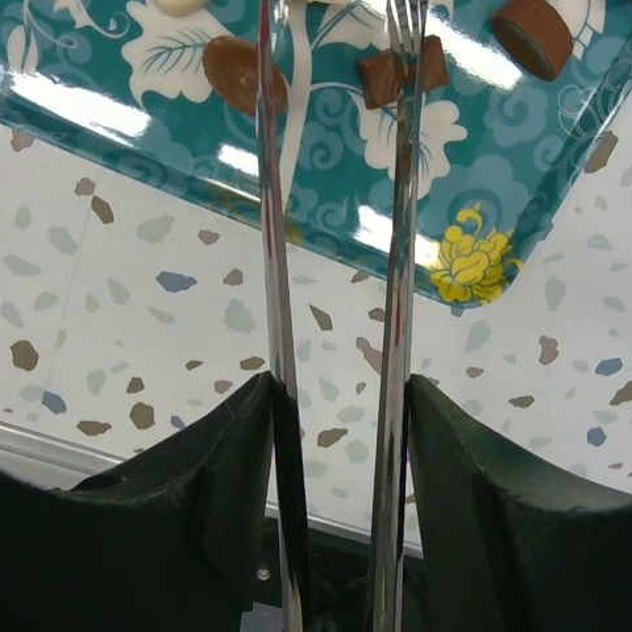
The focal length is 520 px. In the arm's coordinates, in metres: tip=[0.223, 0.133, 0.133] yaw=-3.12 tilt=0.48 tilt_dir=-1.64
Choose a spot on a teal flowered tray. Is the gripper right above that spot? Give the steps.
Teal flowered tray: at (102, 78)
Going straight down, the gripper lands at: (330, 261)
Offset right in the image ≈ -0.098 m
Offset up in the image ≈ 0.086 m
Image right, in the arm's axes = (cos(yaw), sin(yaw)) = (cos(-3.12), sin(-3.12)) = (-1.000, -0.022)
Image up, in the arm's axes = (-sin(yaw), cos(yaw)) = (0.022, -1.000)
Move = offset right × image right + offset up × image up = -0.098 × (-1.000, -0.022) + 0.086 × (0.022, -1.000) = (0.100, -0.084) m
New position = tip + move = (0.223, 0.133) + (0.100, -0.084) = (0.323, 0.049) m
Length of the move = √(0.100² + (-0.084)²) = 0.131 m
Lined up (within 0.02 m)? 0.131 ≥ 0.02, so no
